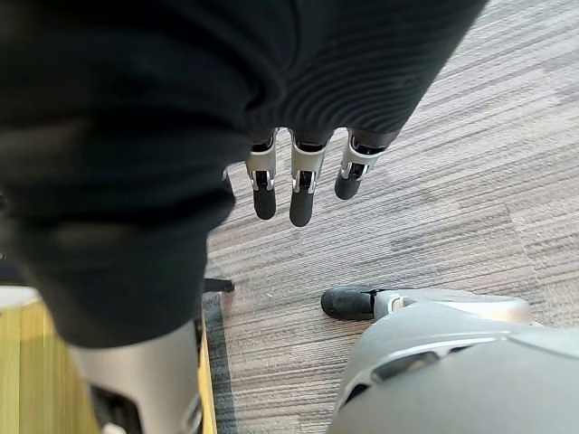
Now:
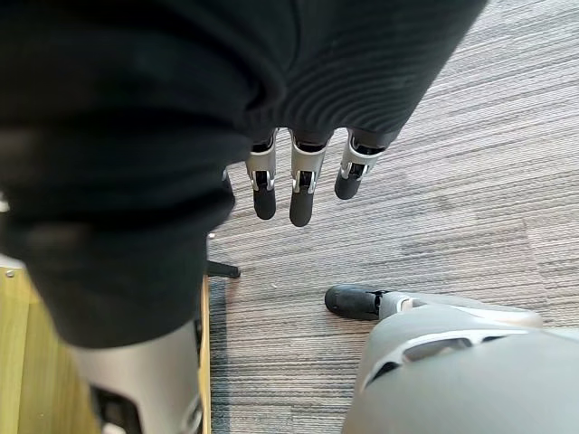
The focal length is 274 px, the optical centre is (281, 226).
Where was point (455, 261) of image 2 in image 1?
[444, 252]
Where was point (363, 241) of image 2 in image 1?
[352, 242]
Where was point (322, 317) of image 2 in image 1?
[320, 322]
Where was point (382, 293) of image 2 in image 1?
[376, 292]
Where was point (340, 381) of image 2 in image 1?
hidden
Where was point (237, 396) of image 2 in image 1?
[243, 411]
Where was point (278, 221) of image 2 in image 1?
[267, 230]
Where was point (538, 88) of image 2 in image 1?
[505, 74]
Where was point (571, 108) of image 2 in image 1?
[538, 90]
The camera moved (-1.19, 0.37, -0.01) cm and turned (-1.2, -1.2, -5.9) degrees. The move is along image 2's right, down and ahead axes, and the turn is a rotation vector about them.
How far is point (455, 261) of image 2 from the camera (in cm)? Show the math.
In image 1: (444, 252)
Lens distortion: small
With the camera's turn undone = (444, 252) rotated by (1.2, 1.2, 5.9) degrees = (448, 264)
Shift in x = 448 - 455 = -7 px, too small to triangulate
Estimated depth ≈ 49.4 cm
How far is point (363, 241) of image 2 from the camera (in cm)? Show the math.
In image 1: (352, 242)
Lens distortion: small
With the camera's turn undone = (352, 242) rotated by (1.2, 1.2, 5.9) degrees = (356, 244)
Shift in x = 356 - 363 = -7 px, too small to triangulate
Estimated depth ≈ 55.9 cm
